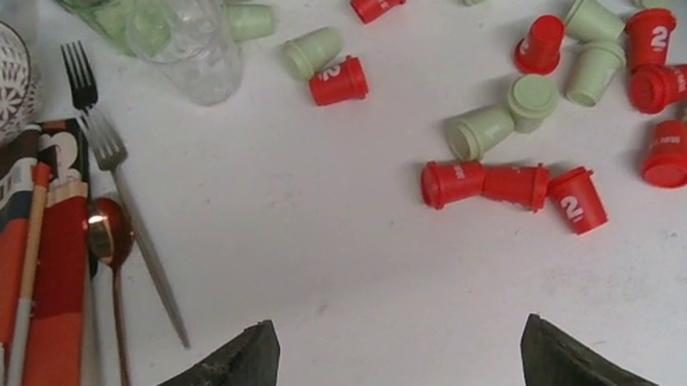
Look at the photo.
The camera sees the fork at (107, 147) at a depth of 18.2 inches.
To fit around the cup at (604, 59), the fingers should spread 1.1 inches.
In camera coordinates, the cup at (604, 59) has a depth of 16.0 inches.
